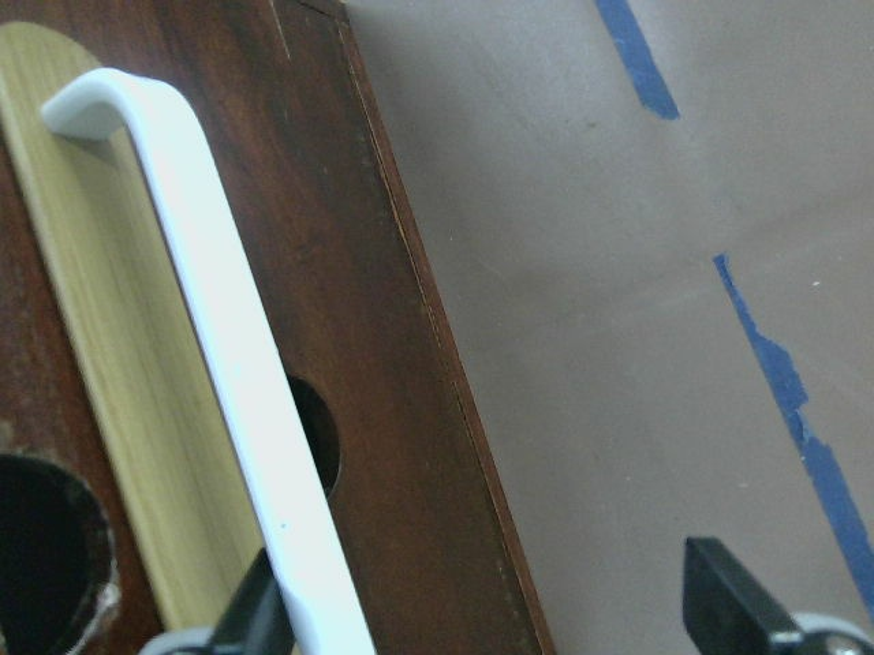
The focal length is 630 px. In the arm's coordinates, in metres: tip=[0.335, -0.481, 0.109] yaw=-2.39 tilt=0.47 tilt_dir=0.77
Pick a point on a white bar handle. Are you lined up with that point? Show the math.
White bar handle: pixel (107, 98)
Going straight down, the gripper lands at: (593, 445)
Gap right in the picture ≈ -0.068 m
Gap up in the picture ≈ 0.112 m
Picture right, in the arm's axes = (cos(yaw), sin(yaw)) = (cos(-2.39), sin(-2.39)) = (-0.731, -0.683)
Picture up, in the arm's axes = (-sin(yaw), cos(yaw)) = (0.683, -0.731)
Move = gap right × picture right + gap up × picture up = -0.068 × (-0.731, -0.683) + 0.112 × (0.683, -0.731) = (0.126, -0.035) m
New position = tip + move = (0.335, -0.481) + (0.126, -0.035) = (0.461, -0.516) m
Distance to move = √(0.126² + (-0.035)²) = 0.131 m
Lined up (within 0.02 m)? 0.131 ≥ 0.02, so no
